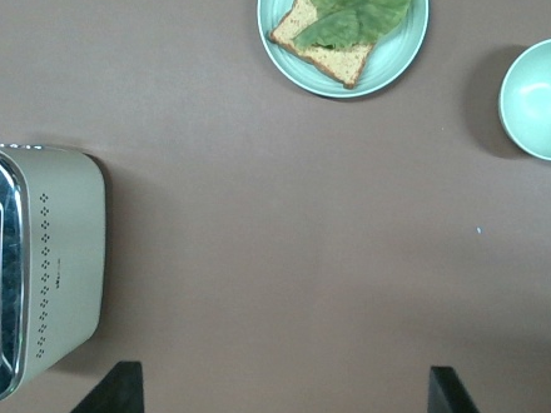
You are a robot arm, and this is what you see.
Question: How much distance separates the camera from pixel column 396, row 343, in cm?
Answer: Somewhere near 60.9 cm.

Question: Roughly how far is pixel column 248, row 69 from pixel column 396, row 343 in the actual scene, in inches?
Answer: roughly 15.4 in

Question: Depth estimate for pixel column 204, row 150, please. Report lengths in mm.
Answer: Maybe 617 mm.

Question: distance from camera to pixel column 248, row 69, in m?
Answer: Depth: 0.602 m.

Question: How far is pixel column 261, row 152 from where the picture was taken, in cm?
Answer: 60.9 cm.

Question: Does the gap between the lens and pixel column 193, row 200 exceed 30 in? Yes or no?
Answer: No

